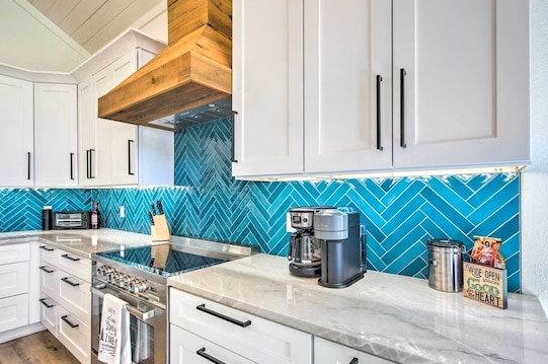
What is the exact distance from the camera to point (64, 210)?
10.4 feet

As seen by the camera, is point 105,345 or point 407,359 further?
point 105,345

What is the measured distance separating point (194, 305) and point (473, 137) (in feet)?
3.87

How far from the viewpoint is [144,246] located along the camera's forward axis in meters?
2.08

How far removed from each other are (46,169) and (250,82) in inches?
99.0

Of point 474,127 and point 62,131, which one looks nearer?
point 474,127

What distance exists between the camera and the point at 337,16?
4.04 ft

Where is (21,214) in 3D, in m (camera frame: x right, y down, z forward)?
(-2.61, 0.34, 2.91)

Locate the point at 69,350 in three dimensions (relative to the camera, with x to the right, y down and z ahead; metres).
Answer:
(-1.56, 1.28, 2.13)

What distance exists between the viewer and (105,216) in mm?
3197

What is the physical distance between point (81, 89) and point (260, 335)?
9.43 feet

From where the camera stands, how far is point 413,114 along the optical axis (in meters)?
1.04

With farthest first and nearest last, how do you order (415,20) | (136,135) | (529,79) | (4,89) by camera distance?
(4,89) → (136,135) → (415,20) → (529,79)

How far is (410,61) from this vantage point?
1054 millimetres

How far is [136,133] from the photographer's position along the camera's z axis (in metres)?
2.20

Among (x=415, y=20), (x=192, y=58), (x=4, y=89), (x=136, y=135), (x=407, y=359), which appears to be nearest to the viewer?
(x=407, y=359)

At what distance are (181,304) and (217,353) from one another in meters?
0.27

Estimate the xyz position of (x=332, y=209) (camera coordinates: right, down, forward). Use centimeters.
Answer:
(25, 12, 127)

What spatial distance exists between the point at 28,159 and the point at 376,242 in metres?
3.16

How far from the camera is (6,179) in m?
2.60

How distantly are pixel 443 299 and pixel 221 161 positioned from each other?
152 centimetres

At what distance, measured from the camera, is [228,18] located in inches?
68.4
